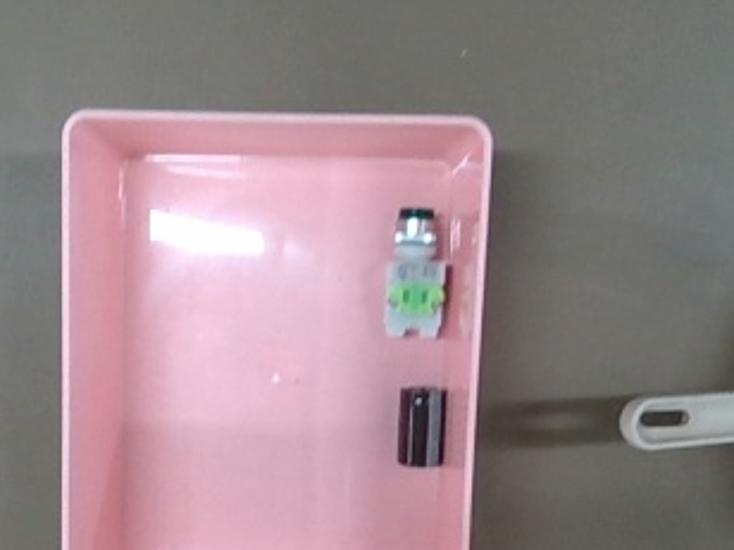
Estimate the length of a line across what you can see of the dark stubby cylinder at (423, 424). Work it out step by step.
Actual size ~ 5.4 cm
Edge pixels: (423, 386), (423, 467)
Size in pixels = 467 - 386 = 81 px
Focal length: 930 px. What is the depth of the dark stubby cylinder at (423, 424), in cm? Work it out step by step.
Distance = focal length * actual size / size in pixels = 930 * 5.4 / 81 = 62.0 cm
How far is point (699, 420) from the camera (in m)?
0.555
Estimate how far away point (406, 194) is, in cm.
61.5
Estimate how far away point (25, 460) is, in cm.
64.4
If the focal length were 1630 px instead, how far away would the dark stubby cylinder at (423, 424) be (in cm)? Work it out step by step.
Distance = focal length * actual size / size in pixels = 1630 * 5.4 / 81 = 108.7 cm
